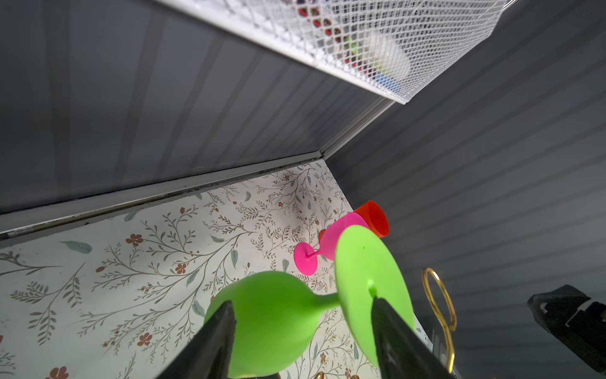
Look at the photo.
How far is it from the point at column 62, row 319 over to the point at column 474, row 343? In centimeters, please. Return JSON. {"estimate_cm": 101.1}
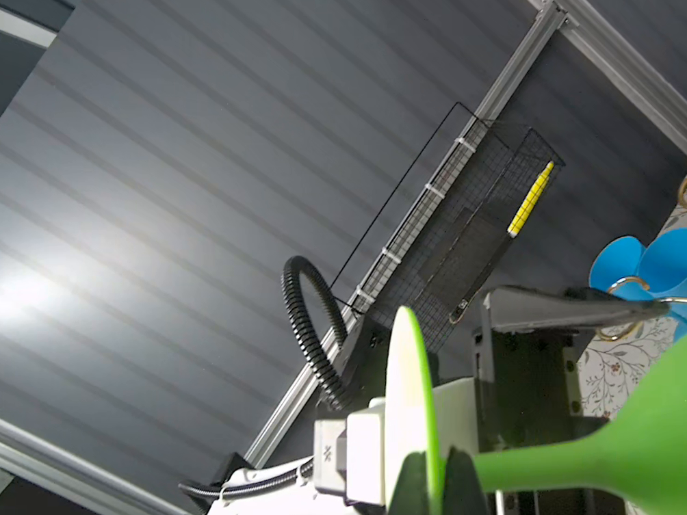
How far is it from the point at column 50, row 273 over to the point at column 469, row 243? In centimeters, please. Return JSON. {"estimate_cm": 61.3}
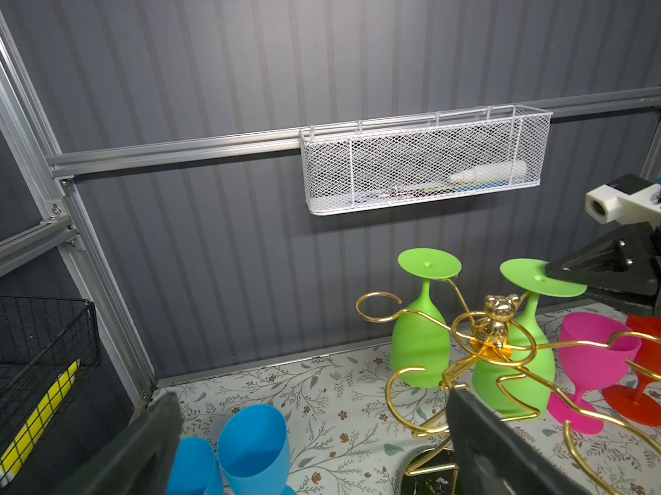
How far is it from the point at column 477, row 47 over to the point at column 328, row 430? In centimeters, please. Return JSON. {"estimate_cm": 69.0}
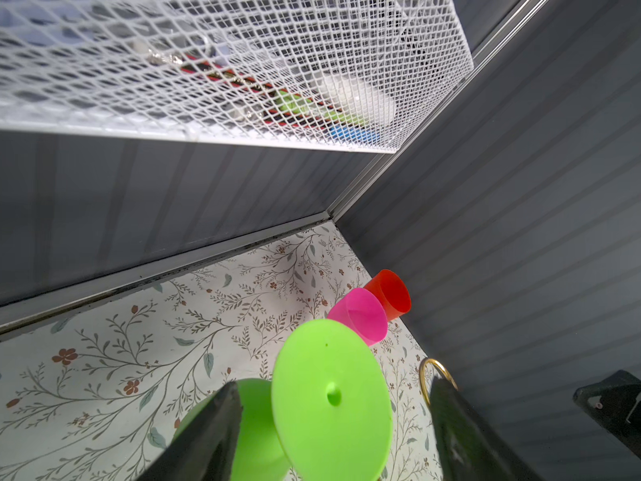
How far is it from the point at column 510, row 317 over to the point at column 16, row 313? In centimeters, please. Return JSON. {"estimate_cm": 87.9}
